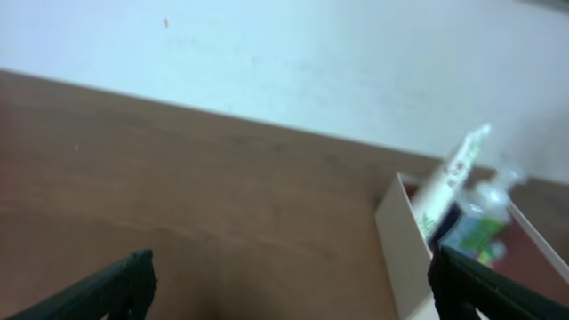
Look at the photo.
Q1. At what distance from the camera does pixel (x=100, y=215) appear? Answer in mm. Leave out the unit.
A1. 364

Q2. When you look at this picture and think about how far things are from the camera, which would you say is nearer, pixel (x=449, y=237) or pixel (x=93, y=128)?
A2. pixel (x=449, y=237)

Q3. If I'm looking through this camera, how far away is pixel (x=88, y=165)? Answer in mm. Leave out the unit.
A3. 429

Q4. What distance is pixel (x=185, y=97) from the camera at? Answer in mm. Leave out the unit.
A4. 638

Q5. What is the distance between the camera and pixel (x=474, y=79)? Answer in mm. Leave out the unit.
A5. 618

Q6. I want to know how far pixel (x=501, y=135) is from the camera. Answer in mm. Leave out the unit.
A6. 699

